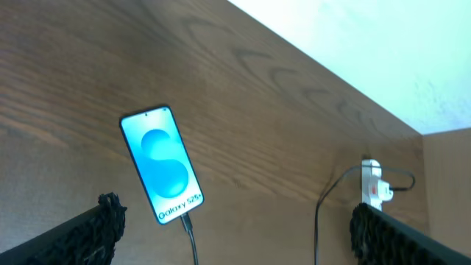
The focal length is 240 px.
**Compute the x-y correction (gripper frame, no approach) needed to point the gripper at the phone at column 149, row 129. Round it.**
Aligning the claw with the phone at column 149, row 129 in gripper coordinates takes 12 cm to the left and 7 cm down.

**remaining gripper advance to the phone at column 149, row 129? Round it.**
The along-axis distance from the fingertips to the phone works out to 23 cm.

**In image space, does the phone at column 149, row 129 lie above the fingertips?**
Yes.

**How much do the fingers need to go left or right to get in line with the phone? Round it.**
In the left-right direction, the phone is displaced from the claw by 12 cm to the left.

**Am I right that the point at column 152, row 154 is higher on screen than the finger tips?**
Yes.

